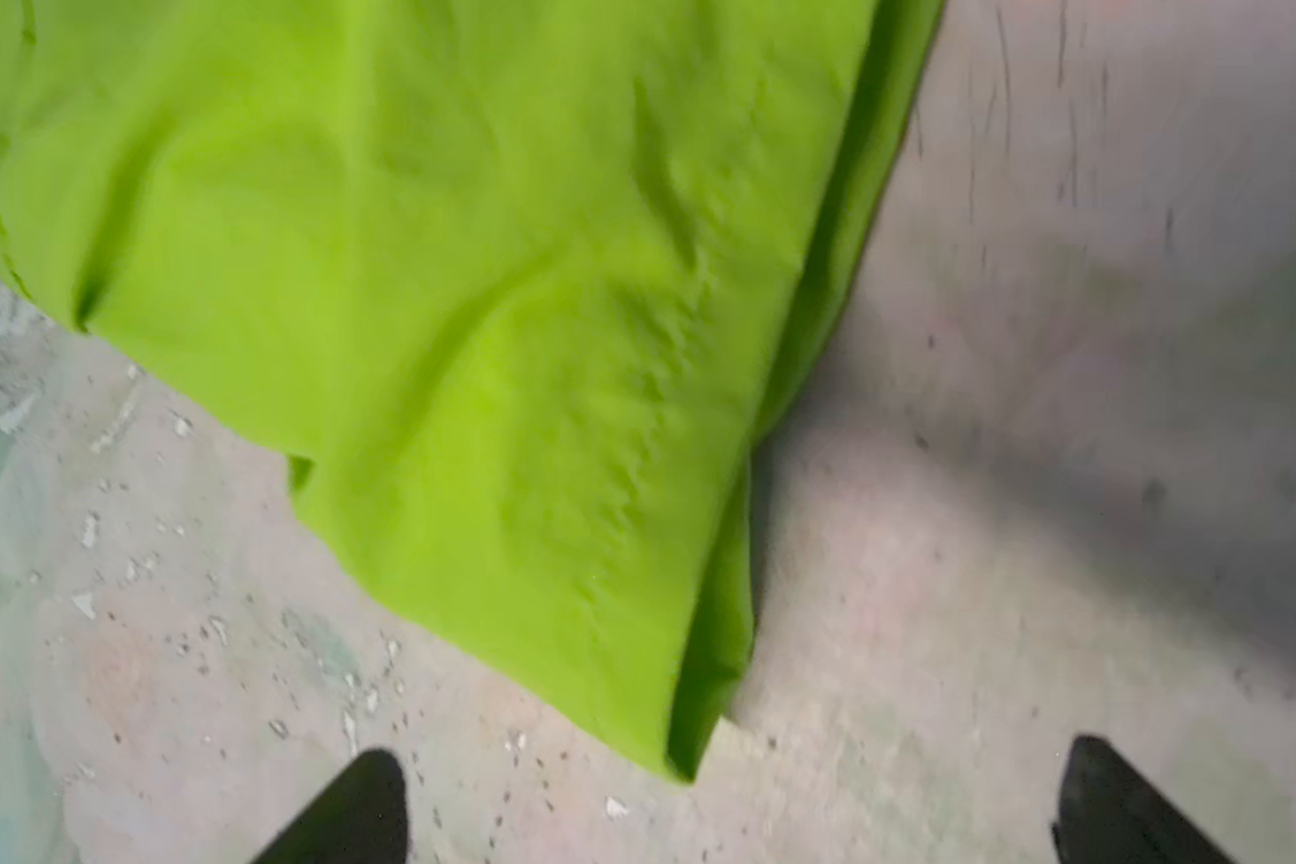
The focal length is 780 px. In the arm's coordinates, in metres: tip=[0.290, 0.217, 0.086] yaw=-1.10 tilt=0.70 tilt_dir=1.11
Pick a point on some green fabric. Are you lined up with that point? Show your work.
Green fabric: at (390, 56)
Going straight down, the gripper lands at: (871, 627)
Gap right in the picture: about -0.078 m
Gap up in the picture: about 0.107 m
Picture right, in the arm's axes = (cos(yaw), sin(yaw)) = (cos(-1.10), sin(-1.10)) = (0.454, -0.891)
Picture up, in the arm's axes = (-sin(yaw), cos(yaw)) = (0.891, 0.454)
Move = gap right * picture right + gap up * picture up = -0.078 * (0.454, -0.891) + 0.107 * (0.891, 0.454) = (0.060, 0.118) m
Target = tip + move = (0.290, 0.217) + (0.060, 0.118) = (0.350, 0.335) m
Distance to move = sqrt(0.060^2 + 0.118^2) = 0.132 m
Lined up (within 0.02 m)? 0.132 >= 0.02, so no
